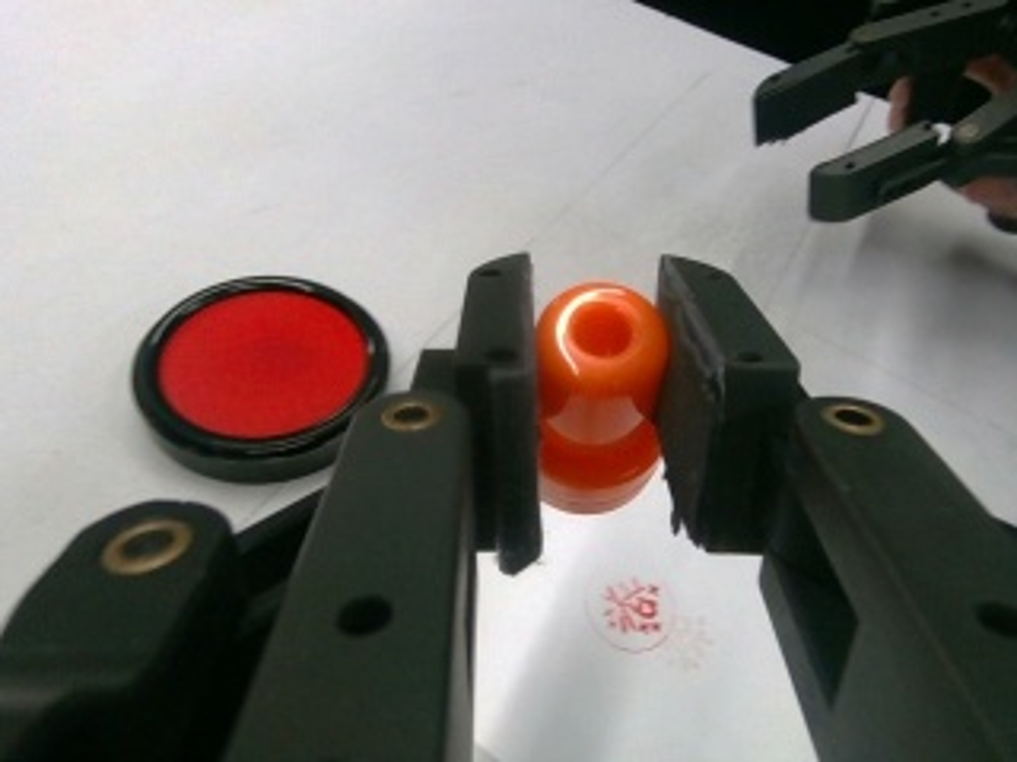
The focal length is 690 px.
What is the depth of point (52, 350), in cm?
19.7
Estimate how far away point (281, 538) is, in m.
0.074
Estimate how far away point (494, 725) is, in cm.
15.6
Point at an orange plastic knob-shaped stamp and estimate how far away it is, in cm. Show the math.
Location: (599, 325)
Endpoints: (602, 284), (602, 509)
Size in the image = 509 - 284 = 225 px
Real size: about 3.5 cm
Depth = focal length * real size / size in the image = 690 * 3.5 / 225 = 10.7 cm
